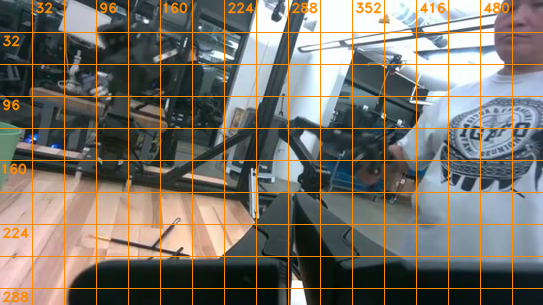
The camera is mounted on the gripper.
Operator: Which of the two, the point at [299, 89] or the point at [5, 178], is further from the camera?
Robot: the point at [299, 89]
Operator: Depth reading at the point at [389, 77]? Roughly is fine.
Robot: 4.8 meters
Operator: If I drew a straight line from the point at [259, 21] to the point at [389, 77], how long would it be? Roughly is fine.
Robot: 2.4 meters
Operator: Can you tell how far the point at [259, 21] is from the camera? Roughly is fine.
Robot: 4.3 meters
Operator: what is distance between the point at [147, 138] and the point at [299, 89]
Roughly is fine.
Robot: 2.7 meters
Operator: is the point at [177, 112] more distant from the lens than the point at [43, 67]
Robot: no
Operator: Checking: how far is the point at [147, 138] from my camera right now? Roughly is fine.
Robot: 1.9 meters
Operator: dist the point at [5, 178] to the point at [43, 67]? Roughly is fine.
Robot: 4.0 meters
